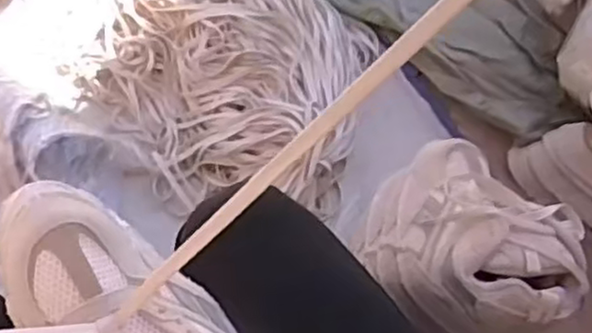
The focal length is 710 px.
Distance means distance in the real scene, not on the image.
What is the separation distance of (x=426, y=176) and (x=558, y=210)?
4.70 inches

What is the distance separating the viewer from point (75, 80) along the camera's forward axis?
0.971m

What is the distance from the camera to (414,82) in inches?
41.55

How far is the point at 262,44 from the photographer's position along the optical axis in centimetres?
95.1

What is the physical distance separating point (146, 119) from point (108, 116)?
2.25 inches

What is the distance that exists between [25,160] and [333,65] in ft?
1.385

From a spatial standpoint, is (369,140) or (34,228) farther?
(369,140)

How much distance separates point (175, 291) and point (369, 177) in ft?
1.862

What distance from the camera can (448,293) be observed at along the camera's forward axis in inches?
22.94

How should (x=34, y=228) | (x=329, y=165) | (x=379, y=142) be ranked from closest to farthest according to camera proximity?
(x=34, y=228) < (x=329, y=165) < (x=379, y=142)

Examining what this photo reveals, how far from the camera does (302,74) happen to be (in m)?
0.939

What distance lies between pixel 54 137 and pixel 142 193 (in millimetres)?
176

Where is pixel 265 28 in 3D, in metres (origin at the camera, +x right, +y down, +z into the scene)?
(-0.044, -0.187, 0.964)

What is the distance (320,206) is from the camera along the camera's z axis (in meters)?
0.933

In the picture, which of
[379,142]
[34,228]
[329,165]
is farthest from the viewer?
[379,142]

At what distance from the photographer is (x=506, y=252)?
590 mm

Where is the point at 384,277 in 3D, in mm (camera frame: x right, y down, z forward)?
(76, 98, 646)

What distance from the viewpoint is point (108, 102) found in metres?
0.954

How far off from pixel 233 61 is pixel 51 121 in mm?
257

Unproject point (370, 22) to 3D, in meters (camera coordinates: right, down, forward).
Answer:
(0.108, -0.215, 1.085)

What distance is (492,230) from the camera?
587 mm
